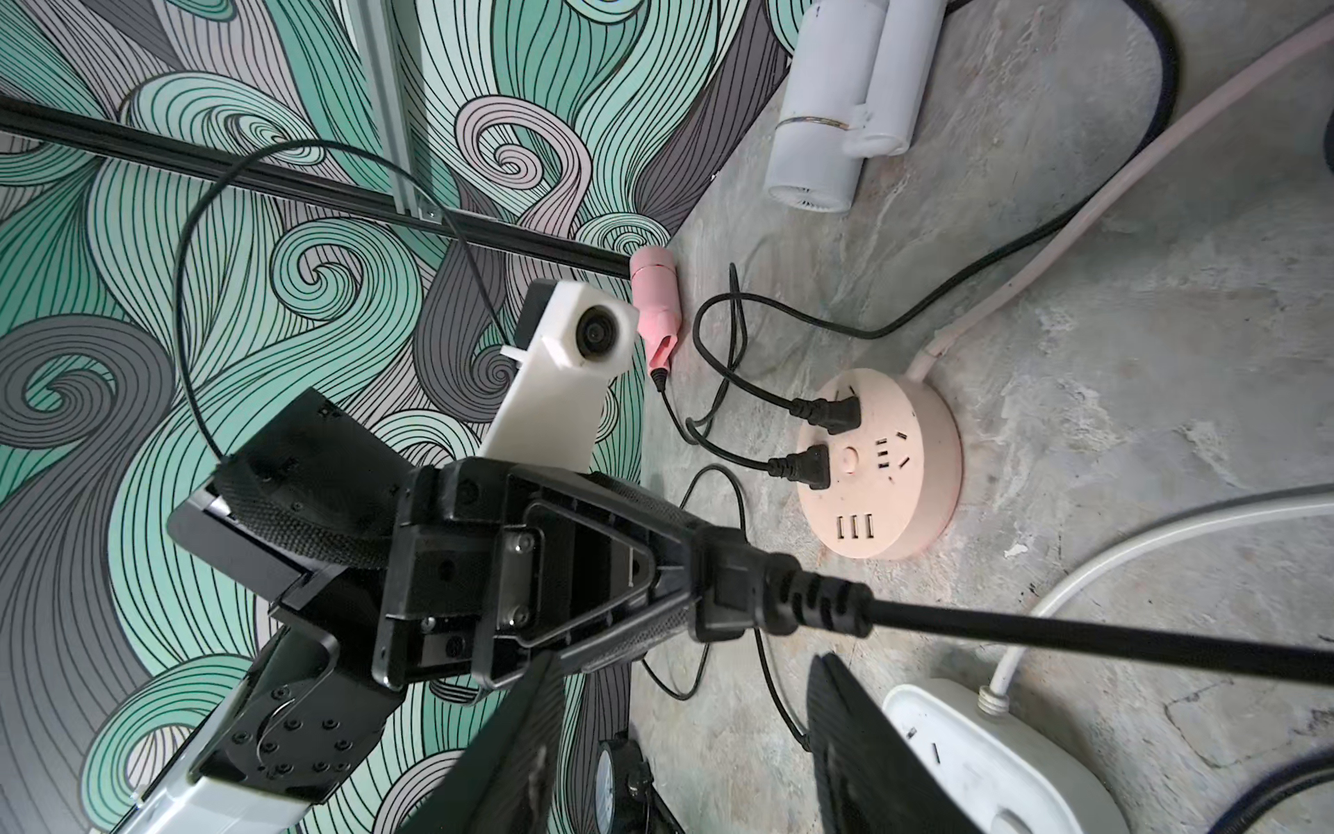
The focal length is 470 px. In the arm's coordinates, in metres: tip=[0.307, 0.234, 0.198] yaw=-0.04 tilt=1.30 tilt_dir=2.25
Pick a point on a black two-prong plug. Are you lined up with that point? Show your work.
Black two-prong plug: pixel (728, 584)
Where the gripper would land if lowered vertically: (1193, 646)
Gap right in the image ≈ -0.011 m
Gap up in the image ≈ 0.018 m
Image right, in the arm's axes = (cos(yaw), sin(yaw)) = (cos(-0.04), sin(-0.04)) = (0.999, -0.040)
Image up, in the arm's axes = (-sin(yaw), cos(yaw)) = (0.040, 0.999)
Move = gap right · image right + gap up · image up = -0.011 · (0.999, -0.040) + 0.018 · (0.040, 0.999) = (-0.010, 0.018) m
Target = tip + move = (0.307, 0.234) + (-0.010, 0.018) = (0.297, 0.252) m
Distance to move = √((-0.010)² + 0.018²) = 0.021 m
Lined up (within 0.02 m)? 0.021 ≥ 0.02, so no
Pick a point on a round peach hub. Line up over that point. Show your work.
Round peach hub: pixel (881, 463)
Where the gripper would land if lowered vertically: (1193, 646)
Gap right in the image ≈ -0.096 m
Gap up in the image ≈ 0.082 m
Image right, in the arm's axes = (cos(yaw), sin(yaw)) = (cos(-0.04), sin(-0.04)) = (0.999, -0.040)
Image up, in the arm's axes = (-sin(yaw), cos(yaw)) = (0.040, 0.999)
Move = gap right · image right + gap up · image up = -0.096 · (0.999, -0.040) + 0.082 · (0.040, 0.999) = (-0.093, 0.086) m
Target = tip + move = (0.307, 0.234) + (-0.093, 0.086) = (0.214, 0.320) m
Distance to move = √((-0.093)² + 0.086²) = 0.127 m
Already lined up (within 0.02 m)? 0.127 ≥ 0.02, so no
